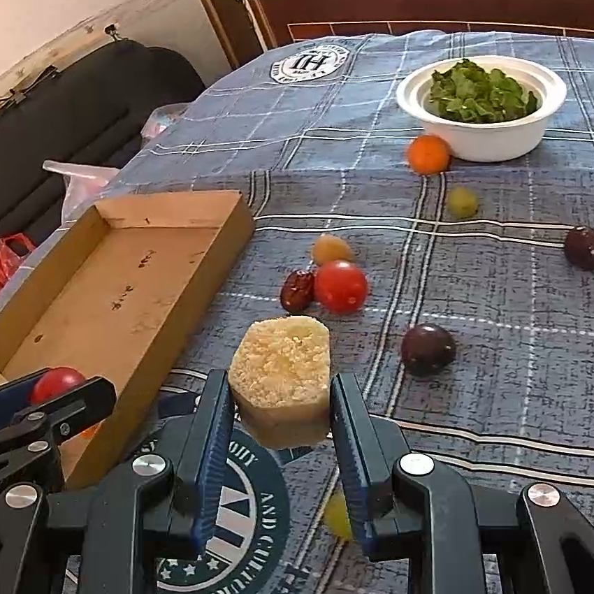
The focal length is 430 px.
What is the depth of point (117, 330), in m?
0.326
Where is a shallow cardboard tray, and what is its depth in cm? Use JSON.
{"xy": [117, 298], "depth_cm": 35.7}
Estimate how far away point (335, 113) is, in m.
0.468
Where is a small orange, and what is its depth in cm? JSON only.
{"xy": [428, 156], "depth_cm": 31.7}
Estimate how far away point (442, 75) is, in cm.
34.7
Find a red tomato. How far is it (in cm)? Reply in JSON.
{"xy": [338, 281], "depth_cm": 25.6}
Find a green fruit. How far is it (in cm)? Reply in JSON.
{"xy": [462, 203], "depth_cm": 28.2}
